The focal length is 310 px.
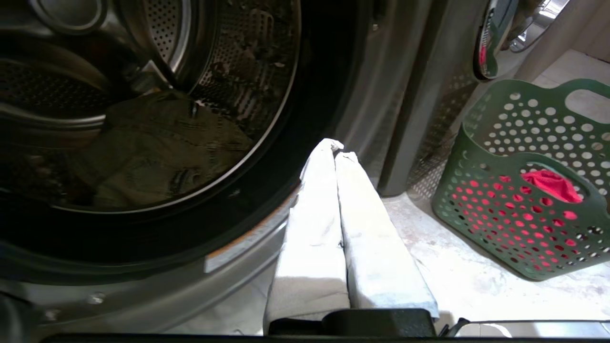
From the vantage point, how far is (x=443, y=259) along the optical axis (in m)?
0.760

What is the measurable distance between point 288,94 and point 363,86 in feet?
0.383

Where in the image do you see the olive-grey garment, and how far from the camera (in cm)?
[157,152], 53.2 cm

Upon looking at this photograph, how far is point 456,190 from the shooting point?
2.307 feet

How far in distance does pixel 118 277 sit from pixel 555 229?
2.321 feet

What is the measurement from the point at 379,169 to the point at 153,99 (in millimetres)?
456

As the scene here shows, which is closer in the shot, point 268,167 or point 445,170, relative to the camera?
point 268,167

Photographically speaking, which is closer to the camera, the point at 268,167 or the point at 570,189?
the point at 268,167

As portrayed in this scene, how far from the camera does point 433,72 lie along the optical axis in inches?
21.39

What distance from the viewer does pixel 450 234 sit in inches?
31.60

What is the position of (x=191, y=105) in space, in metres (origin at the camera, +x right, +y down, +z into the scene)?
(-0.206, -0.133, 0.572)

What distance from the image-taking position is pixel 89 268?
267 mm

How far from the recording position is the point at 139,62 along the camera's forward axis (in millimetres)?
698

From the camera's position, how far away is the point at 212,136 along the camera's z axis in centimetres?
59.2

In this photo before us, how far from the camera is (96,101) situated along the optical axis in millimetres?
664

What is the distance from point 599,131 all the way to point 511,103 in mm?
176

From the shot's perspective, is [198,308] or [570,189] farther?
[570,189]

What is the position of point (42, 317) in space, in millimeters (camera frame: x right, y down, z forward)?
(-221, 120, 261)
